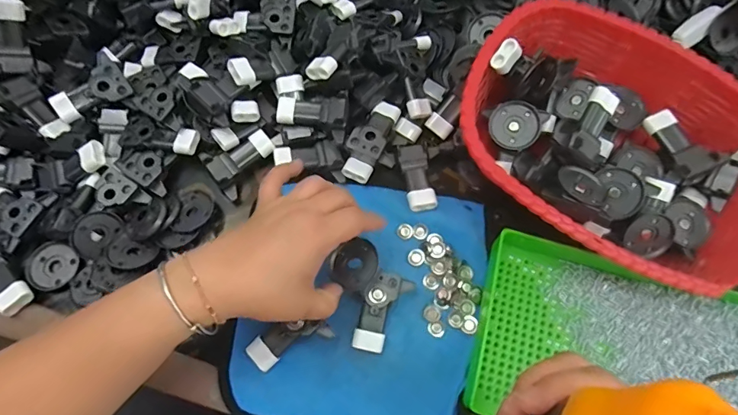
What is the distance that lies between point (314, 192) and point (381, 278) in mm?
94

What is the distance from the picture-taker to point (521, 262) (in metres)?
0.39

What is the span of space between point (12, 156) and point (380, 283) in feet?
1.16

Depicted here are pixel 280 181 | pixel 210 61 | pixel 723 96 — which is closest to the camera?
pixel 280 181

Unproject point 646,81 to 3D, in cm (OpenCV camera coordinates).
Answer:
(25.1, -11.4, 39.8)

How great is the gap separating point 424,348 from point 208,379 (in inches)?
6.94

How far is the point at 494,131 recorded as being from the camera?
1.266 feet

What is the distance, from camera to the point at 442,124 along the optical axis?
0.43 metres

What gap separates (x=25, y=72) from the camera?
16.18 inches

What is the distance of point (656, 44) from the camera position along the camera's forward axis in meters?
0.38

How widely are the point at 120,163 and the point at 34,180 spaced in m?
0.08

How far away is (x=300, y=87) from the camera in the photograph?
0.43 meters

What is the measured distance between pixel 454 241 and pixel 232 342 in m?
0.21

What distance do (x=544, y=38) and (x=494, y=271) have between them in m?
0.21

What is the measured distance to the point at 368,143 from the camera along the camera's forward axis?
39.9 centimetres

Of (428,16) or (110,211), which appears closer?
(110,211)

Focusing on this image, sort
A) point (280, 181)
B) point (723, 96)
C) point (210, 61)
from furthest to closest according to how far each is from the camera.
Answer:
point (210, 61) > point (723, 96) > point (280, 181)

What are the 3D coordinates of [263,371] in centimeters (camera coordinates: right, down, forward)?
(-8.5, 13.1, 35.4)

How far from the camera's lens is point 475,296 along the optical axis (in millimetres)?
383

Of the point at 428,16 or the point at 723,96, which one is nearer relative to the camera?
the point at 723,96

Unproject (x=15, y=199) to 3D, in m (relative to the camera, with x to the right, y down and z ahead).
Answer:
(-0.310, -0.007, 0.387)

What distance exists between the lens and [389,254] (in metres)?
0.39
